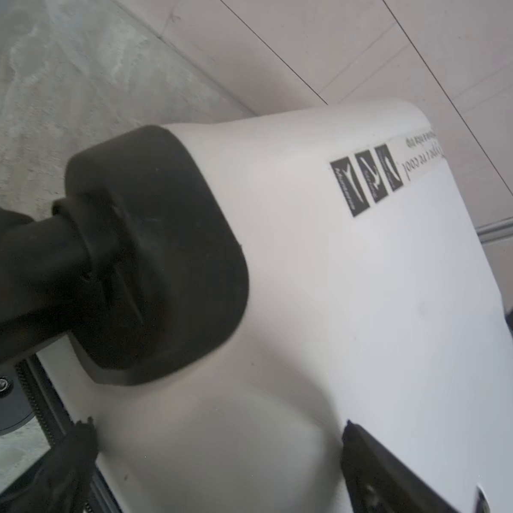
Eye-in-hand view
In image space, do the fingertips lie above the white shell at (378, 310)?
no
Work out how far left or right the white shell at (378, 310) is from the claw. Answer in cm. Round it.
right by 7
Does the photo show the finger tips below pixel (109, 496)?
no
